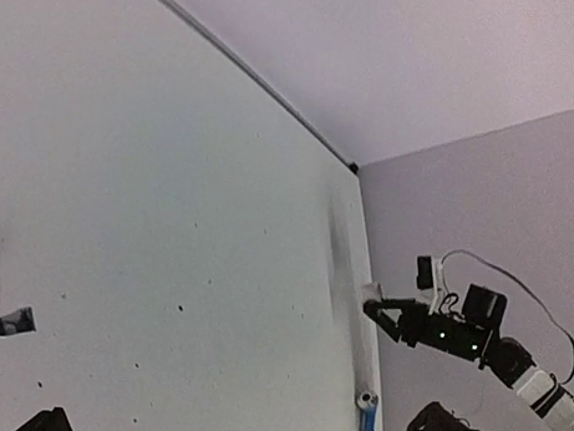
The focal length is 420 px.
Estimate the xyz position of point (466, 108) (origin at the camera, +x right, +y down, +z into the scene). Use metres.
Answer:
(0.391, -0.229, 0.847)

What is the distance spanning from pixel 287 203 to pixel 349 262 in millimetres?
258

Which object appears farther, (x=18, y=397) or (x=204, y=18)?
(x=204, y=18)

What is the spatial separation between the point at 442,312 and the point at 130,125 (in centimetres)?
56.6

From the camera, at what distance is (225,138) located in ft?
1.741

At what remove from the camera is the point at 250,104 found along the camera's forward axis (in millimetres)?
614

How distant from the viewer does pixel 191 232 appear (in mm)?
430

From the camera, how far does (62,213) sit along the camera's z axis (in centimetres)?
29.3

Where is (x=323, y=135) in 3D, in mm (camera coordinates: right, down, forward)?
(80, -175, 914)

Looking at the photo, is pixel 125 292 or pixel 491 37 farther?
pixel 491 37

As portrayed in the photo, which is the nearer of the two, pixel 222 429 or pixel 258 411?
pixel 222 429

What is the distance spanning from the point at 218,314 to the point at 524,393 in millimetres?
505

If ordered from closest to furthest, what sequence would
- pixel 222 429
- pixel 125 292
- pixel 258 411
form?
1. pixel 125 292
2. pixel 222 429
3. pixel 258 411

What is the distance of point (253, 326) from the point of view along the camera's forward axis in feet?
1.614

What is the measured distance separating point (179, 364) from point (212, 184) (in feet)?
0.685

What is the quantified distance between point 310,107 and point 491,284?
541 millimetres

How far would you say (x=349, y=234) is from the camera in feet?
2.876

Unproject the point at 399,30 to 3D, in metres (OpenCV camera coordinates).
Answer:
(0.185, -0.296, 0.625)

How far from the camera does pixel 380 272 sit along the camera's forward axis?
983 millimetres

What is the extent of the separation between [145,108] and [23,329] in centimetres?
26.5

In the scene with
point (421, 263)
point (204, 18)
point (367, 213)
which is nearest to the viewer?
point (204, 18)

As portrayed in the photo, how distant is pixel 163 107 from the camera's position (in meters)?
0.432

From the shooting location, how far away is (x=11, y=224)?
252 mm
